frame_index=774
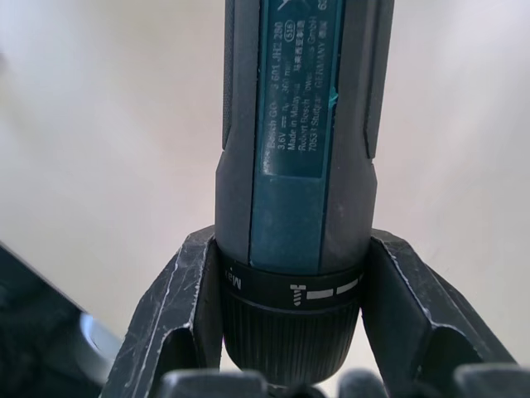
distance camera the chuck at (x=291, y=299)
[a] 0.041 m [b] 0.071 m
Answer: b
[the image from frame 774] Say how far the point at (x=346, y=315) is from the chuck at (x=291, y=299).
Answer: 0.016 m.
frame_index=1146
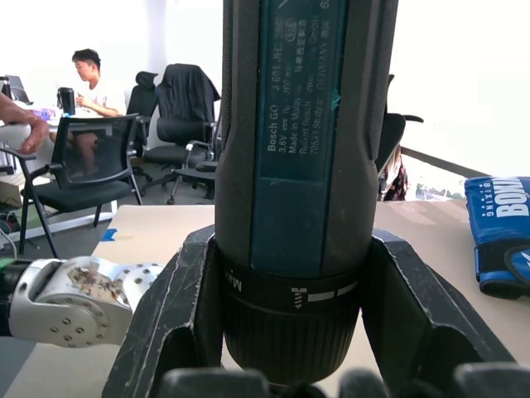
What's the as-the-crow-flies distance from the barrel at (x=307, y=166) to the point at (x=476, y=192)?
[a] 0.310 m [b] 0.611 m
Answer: b
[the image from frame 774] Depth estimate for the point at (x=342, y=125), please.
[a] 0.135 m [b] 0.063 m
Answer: b
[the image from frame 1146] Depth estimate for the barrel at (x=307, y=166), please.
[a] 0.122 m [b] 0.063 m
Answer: b
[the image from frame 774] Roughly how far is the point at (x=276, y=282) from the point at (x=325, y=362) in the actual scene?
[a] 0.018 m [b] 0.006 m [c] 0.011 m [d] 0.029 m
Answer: d
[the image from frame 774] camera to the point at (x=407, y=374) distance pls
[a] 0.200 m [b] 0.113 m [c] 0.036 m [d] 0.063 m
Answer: d
